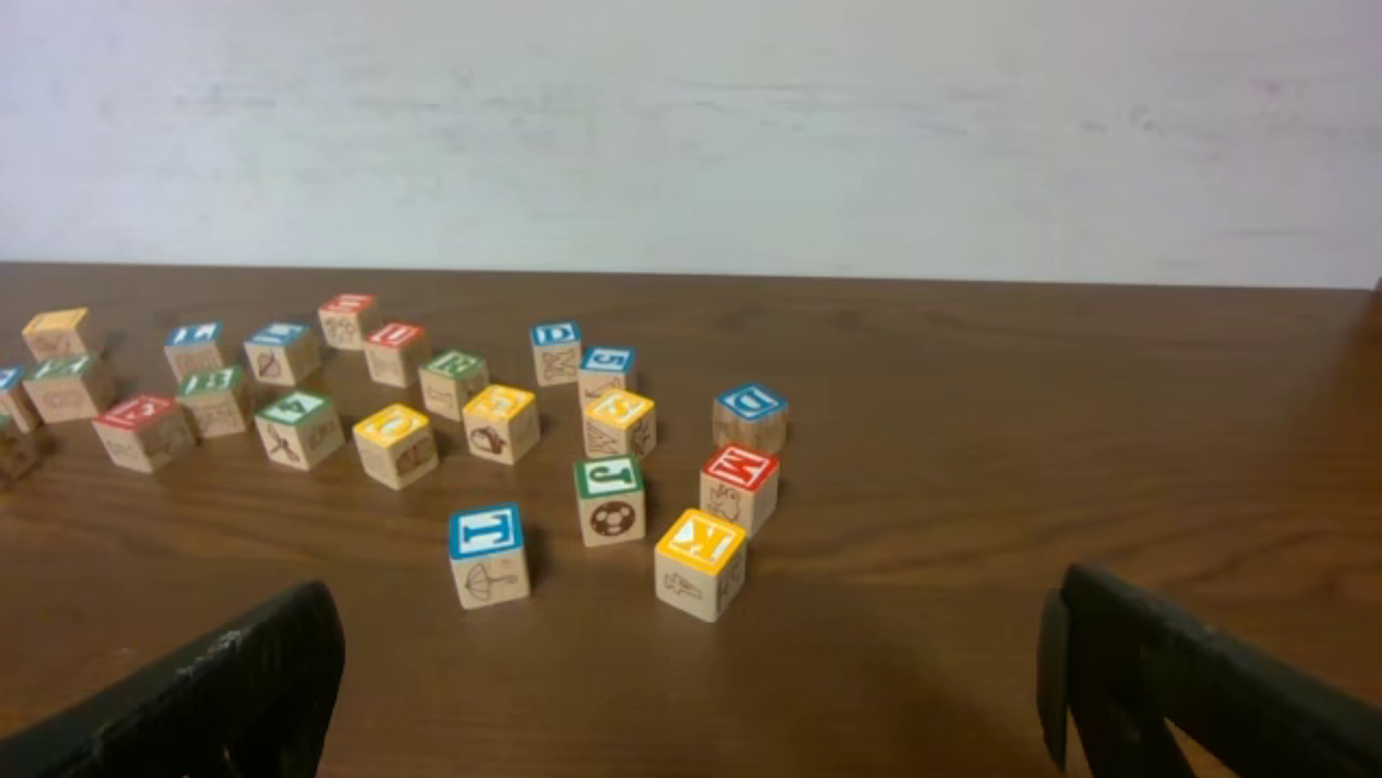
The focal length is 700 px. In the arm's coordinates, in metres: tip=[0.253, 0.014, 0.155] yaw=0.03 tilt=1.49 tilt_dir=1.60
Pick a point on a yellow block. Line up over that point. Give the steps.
Yellow block: at (702, 541)
Going straight down, the gripper lands: below the image
Gap right in the image: about 0.005 m
Gap up in the image: about 0.161 m
Image right, in the arm's axes = (cos(yaw), sin(yaw)) = (cos(0.03), sin(0.03)) = (1.000, 0.030)
Image up, in the arm's axes = (-sin(yaw), cos(yaw)) = (-0.030, 1.000)
Move = gap right * image right + gap up * image up = 0.005 * (1.000, 0.030) + 0.161 * (-0.030, 1.000) = (0.000, 0.161) m
Target = tip + move = (0.253, 0.014) + (0.000, 0.161) = (0.253, 0.175) m
Length of the move = sqrt(0.000^2 + 0.161^2) = 0.161 m
Lined up already (within 0.02 m)? 0.161 >= 0.02, so no
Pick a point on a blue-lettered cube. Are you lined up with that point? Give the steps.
Blue-lettered cube: at (750, 409)
Going straight down, the gripper lands: below the image
Gap right in the image: about 0.033 m
Gap up in the image: about 0.260 m
Image right, in the arm's axes = (cos(yaw), sin(yaw)) = (cos(0.03), sin(0.03)) = (1.000, 0.030)
Image up, in the arm's axes = (-sin(yaw), cos(yaw)) = (-0.030, 1.000)
Move = gap right * image right + gap up * image up = 0.033 * (1.000, 0.030) + 0.260 * (-0.030, 1.000) = (0.025, 0.261) m
Target = tip + move = (0.253, 0.014) + (0.025, 0.261) = (0.278, 0.275) m
Length of the move = sqrt(0.025^2 + 0.261^2) = 0.262 m
Lined up (within 0.02 m)? 0.262 >= 0.02, so no
